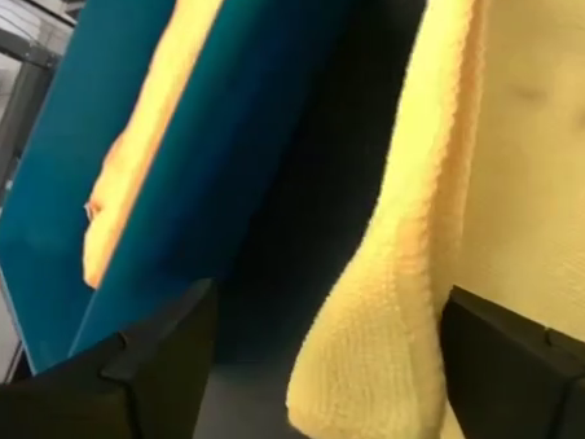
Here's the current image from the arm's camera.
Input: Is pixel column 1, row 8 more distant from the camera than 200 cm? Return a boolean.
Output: true
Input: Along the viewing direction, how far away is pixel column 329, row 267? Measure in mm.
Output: 178 mm
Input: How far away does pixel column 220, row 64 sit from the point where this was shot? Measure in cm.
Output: 17.1 cm
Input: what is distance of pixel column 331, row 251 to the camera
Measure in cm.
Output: 17.9 cm
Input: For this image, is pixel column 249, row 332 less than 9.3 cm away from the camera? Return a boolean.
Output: false
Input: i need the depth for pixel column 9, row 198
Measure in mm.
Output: 295 mm
